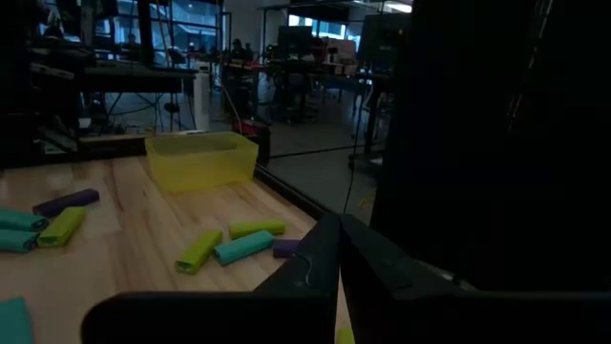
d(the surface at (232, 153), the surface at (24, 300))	0.35 metres
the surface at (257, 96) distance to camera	4.72 metres
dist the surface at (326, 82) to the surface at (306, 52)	0.55 metres
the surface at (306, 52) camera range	4.60 metres
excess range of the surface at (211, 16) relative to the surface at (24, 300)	4.25 metres
